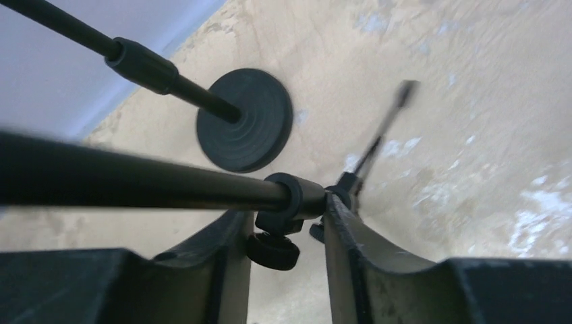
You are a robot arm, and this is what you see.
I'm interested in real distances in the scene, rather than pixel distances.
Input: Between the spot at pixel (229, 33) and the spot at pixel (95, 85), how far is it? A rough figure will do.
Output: 20 cm.
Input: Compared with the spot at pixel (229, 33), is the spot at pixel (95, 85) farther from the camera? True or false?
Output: True.
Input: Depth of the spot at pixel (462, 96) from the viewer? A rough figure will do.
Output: 23 cm.
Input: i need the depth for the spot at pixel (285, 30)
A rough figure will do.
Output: 31 cm.
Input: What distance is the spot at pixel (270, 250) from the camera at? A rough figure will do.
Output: 11 cm.
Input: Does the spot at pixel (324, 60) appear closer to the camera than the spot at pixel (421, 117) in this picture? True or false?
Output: False.
